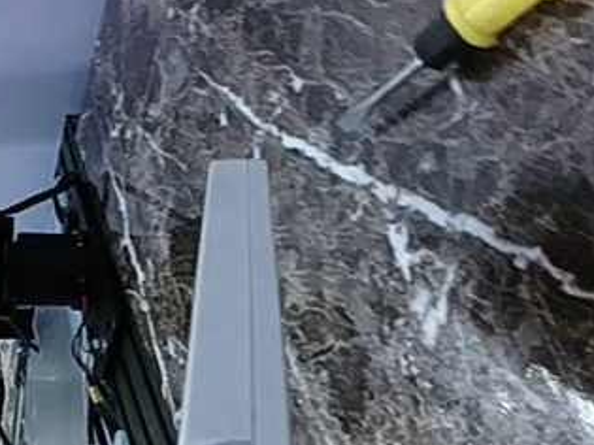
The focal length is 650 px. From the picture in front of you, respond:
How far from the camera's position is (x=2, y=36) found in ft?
1.89

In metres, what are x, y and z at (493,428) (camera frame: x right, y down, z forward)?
(0.057, 0.058, 0.173)

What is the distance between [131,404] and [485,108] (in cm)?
35.0

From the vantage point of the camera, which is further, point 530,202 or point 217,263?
point 530,202

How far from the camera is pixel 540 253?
16.6 centimetres

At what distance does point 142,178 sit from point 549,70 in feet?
1.07

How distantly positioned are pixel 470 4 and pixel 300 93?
113 mm

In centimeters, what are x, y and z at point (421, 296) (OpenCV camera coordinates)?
(4.0, 2.3, 20.4)

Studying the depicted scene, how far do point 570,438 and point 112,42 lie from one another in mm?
491

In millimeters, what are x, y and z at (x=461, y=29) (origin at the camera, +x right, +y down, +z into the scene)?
(46, -54, 173)

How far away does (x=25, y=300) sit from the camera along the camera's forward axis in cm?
48.5

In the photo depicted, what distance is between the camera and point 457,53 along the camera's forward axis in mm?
184

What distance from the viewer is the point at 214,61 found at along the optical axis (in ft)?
1.15

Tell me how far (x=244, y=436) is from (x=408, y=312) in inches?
5.26

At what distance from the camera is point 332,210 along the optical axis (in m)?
0.25

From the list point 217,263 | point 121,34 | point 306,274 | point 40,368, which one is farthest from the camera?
point 40,368

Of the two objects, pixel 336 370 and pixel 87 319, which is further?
pixel 87 319

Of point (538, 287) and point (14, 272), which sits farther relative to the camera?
point (14, 272)

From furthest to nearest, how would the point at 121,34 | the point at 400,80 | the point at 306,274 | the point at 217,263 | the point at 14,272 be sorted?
the point at 121,34
the point at 14,272
the point at 306,274
the point at 400,80
the point at 217,263

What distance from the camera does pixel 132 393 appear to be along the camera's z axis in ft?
1.43

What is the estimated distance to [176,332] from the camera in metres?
0.37

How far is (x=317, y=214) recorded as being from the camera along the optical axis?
25.6cm

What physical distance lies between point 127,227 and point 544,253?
1.158 feet
